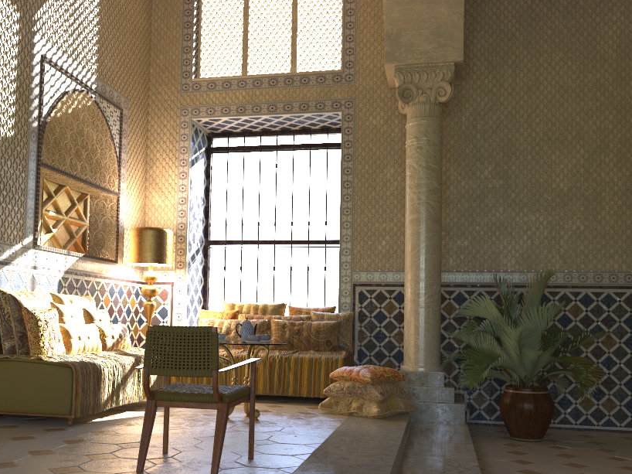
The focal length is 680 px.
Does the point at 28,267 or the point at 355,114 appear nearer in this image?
the point at 28,267

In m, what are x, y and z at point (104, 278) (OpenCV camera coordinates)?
(-3.47, 0.68, 11.08)

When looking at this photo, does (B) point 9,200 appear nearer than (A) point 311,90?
Yes

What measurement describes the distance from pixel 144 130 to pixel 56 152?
3.14m

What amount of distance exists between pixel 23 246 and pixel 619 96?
31.0 ft

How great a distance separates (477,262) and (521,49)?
3.65 m

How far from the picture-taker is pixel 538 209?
11.5 meters

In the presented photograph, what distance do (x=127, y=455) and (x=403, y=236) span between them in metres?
6.83

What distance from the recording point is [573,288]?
11.2m

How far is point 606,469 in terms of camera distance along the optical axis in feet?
25.9

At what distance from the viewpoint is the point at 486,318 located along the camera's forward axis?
10375mm

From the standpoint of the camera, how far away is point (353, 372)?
9380 millimetres

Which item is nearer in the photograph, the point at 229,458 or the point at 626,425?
the point at 229,458

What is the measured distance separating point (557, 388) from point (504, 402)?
4.34ft

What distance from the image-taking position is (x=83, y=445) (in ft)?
21.5

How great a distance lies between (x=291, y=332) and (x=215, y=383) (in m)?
5.67

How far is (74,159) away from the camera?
1024 centimetres

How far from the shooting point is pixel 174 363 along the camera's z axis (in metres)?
5.54

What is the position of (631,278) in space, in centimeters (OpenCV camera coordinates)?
(501, 67, 1107)

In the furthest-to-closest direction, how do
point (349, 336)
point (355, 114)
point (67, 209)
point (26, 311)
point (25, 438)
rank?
point (355, 114) → point (349, 336) → point (67, 209) → point (26, 311) → point (25, 438)

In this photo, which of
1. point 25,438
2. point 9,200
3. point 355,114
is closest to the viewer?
point 25,438

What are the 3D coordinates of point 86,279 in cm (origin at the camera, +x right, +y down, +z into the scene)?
(-357, 66, 1051)

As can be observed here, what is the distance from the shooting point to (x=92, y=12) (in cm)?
1089
